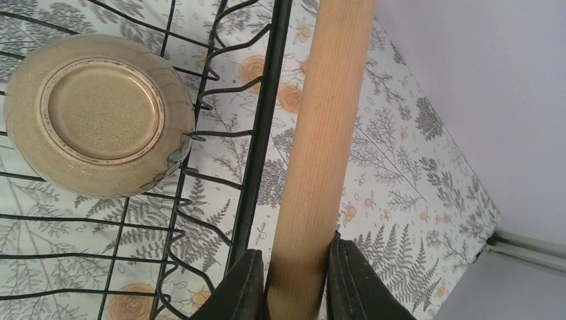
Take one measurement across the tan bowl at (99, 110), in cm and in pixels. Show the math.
Physical size ≈ 9.4 cm
Edge pixels: (85, 194), (112, 37)
Size in the image = √((112 - 85)² + (194 - 37)²) = 159 px
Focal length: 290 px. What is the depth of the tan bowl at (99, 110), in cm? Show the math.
Distance from the camera = focal length × physical size / size in the image = 290 × 9.4 / 159 = 17.1 cm
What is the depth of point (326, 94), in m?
0.081
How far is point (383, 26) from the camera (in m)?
0.336
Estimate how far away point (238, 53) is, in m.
0.275
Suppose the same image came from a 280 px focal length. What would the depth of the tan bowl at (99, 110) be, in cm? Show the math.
Distance from the camera = focal length × physical size / size in the image = 280 × 9.4 / 159 = 16.6 cm
